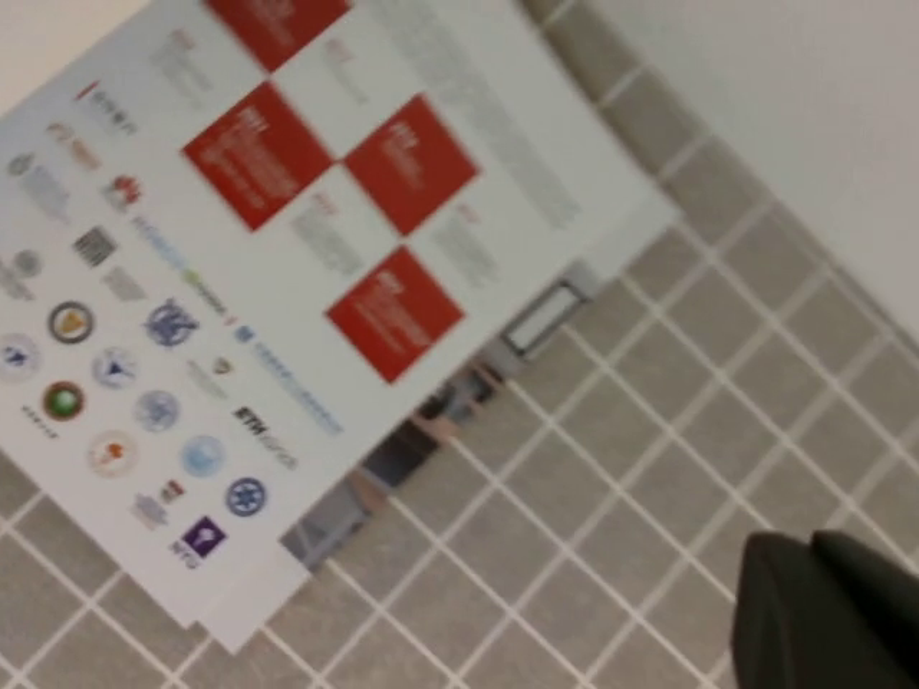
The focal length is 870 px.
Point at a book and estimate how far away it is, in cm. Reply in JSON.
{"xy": [287, 216], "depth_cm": 38.4}
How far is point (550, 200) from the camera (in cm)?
42.1
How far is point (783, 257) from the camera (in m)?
0.46
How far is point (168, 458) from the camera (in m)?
0.37
